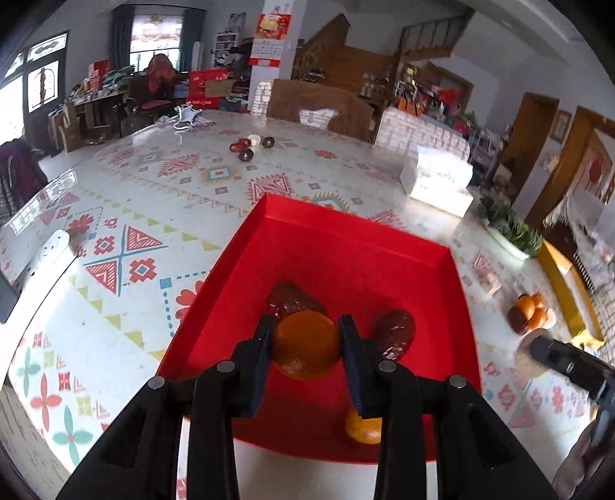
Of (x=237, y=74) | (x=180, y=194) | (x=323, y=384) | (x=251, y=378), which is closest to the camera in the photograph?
(x=251, y=378)

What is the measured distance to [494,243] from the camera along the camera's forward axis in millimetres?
378

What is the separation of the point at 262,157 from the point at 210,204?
0.180 meters

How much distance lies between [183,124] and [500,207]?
816 mm

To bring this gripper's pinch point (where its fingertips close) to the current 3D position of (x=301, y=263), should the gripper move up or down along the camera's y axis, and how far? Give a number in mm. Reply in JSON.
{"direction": "up", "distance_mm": 31}

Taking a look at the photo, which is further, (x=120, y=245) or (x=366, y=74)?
(x=366, y=74)

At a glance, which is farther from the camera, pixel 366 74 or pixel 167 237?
pixel 366 74

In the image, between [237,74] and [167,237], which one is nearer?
[167,237]

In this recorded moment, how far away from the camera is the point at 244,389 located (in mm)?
72

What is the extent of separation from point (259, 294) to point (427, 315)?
16.8 cm

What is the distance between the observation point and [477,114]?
301.4 cm

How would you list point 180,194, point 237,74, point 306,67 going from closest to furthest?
1. point 180,194
2. point 237,74
3. point 306,67

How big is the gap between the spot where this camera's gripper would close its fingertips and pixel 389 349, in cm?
7.7

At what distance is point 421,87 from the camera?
2138 mm

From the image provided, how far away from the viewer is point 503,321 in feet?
0.762

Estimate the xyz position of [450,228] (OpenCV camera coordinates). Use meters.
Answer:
(0.256, -0.055, 0.365)

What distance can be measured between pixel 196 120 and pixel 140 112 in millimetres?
2710

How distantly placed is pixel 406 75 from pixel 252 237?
2.989 metres

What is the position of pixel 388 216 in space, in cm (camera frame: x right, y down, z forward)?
(12.4, -6.4, 34.0)

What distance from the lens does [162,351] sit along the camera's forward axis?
147 millimetres

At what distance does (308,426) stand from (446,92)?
3.391 meters

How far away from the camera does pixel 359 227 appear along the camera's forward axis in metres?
0.261

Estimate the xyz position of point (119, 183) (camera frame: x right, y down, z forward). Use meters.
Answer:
(-0.311, -0.126, 0.287)

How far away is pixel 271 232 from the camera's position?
0.846ft

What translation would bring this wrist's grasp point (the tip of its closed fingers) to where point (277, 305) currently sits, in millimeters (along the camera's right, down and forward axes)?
(-21, -1, 40)

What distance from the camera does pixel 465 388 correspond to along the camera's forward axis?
57mm

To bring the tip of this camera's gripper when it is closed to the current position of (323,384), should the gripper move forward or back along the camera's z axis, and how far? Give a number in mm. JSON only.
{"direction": "forward", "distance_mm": 25}
